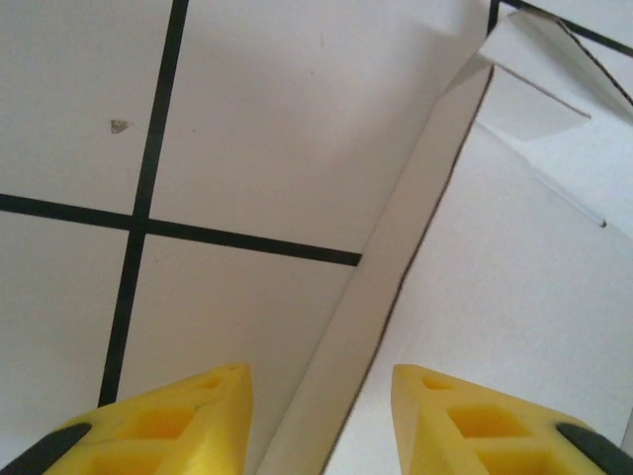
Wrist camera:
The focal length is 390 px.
Q: Distance of the spot at pixel x=278, y=434 relative to the paper box at x=514, y=297?
A: Roughly 9.1 cm
Q: How far into the scene is the paper box at x=514, y=297, counting from the camera?
A: Roughly 13.5 cm
Q: Give me the depth of the spot at pixel x=526, y=121.
A: Roughly 13.8 cm
Q: distance from camera to the spot at pixel x=479, y=116?
A: Roughly 13.3 cm
Q: In terms of distance from the camera, does the spot at pixel x=307, y=389 exceed the spot at pixel x=500, y=255? (yes/no)
A: No
